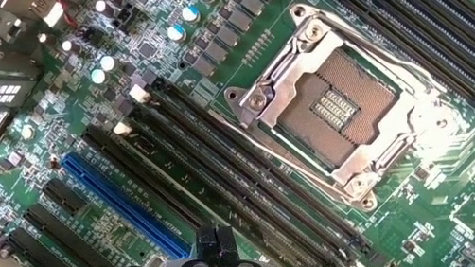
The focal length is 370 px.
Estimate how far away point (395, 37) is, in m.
0.186
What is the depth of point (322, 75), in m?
0.195
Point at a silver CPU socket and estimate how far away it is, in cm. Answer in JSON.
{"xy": [339, 105], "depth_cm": 19.8}
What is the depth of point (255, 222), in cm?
20.6
